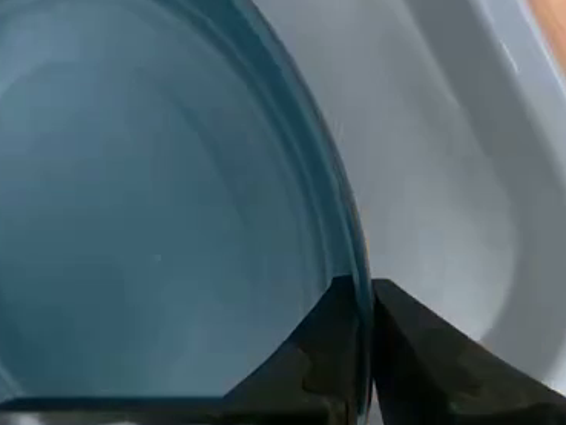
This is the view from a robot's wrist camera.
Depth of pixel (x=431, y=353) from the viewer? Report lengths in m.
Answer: 0.07 m
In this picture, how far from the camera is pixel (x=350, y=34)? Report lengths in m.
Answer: 0.13 m
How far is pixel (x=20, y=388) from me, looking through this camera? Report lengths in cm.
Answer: 17 cm
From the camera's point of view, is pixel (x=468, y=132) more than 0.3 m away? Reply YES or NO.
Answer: NO
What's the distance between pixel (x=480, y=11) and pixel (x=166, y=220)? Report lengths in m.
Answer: 0.09 m
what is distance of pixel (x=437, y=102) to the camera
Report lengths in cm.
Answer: 12 cm
